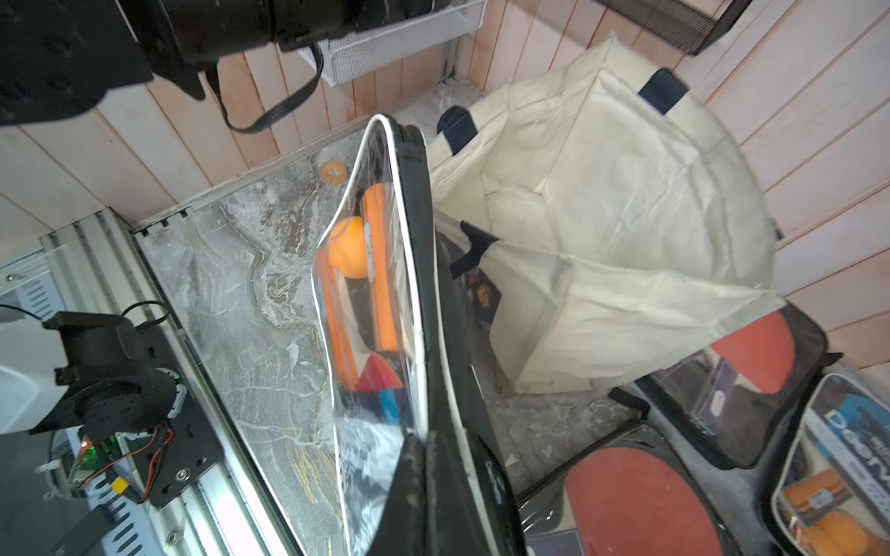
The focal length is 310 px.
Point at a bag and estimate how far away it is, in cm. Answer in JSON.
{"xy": [598, 193], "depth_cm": 42.1}
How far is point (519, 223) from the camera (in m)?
0.535
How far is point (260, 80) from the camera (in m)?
0.522
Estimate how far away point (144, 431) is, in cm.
33.5
